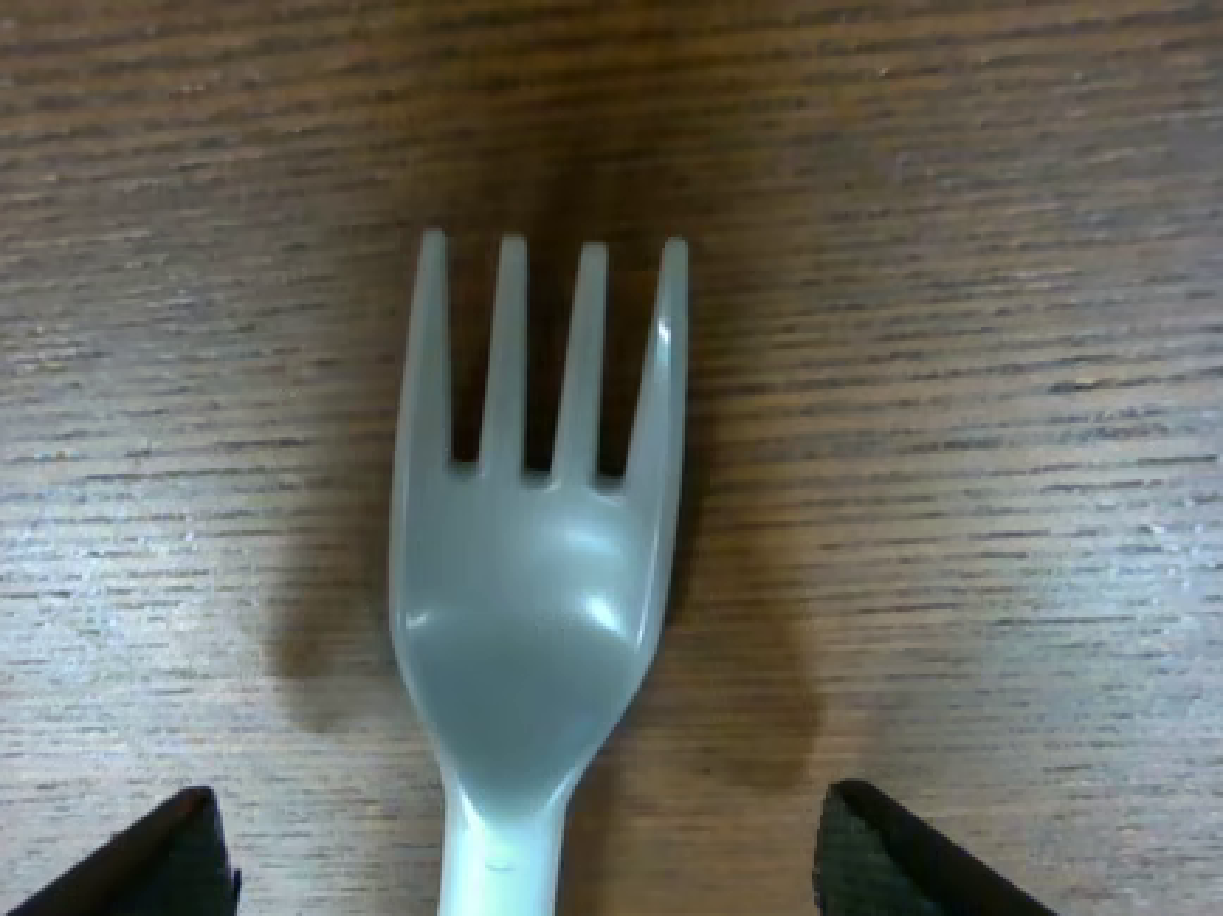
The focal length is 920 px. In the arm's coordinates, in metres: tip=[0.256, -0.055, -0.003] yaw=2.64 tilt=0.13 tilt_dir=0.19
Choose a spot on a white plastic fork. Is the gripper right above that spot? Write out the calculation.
White plastic fork: pixel (534, 551)
Spot straight below the gripper: (524, 832)
Gap right in the image: about 0.000 m
Gap up in the image: about 0.034 m
Image right, in the arm's axes = (cos(yaw), sin(yaw)) = (cos(2.64), sin(2.64)) = (-0.877, 0.481)
Image up, in the arm's axes = (-sin(yaw), cos(yaw)) = (-0.481, -0.877)
Move = gap right * image right + gap up * image up = 0.000 * (-0.877, 0.481) + 0.034 * (-0.481, -0.877) = (-0.016, -0.030) m
Goal = tip + move = (0.256, -0.055) + (-0.016, -0.030) = (0.240, -0.085) m
Distance to move = sqrt((-0.016)^2 + (-0.030)^2) = 0.034 m
Lined up (within 0.02 m)? 0.034 >= 0.02, so no
